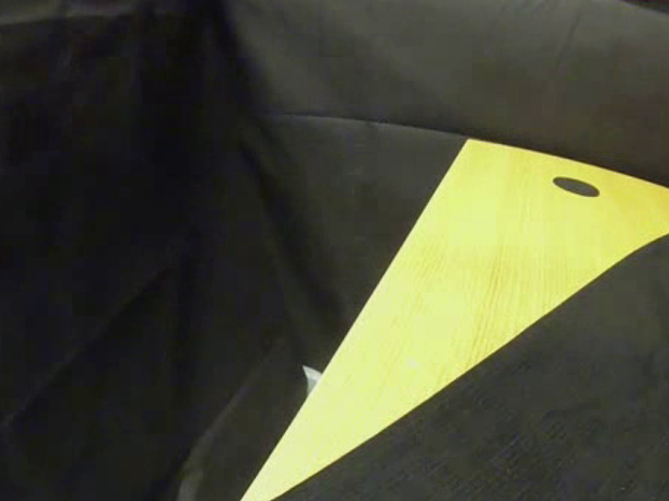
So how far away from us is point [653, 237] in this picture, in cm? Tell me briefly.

About 38.4 centimeters.

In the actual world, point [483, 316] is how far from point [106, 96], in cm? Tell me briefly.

They're about 52.5 centimeters apart.

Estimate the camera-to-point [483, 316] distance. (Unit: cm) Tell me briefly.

Depth: 26.0 centimeters.

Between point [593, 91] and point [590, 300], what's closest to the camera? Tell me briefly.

That's point [590, 300].

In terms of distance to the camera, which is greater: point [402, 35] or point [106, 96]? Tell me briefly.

Point [402, 35] sits farther back.

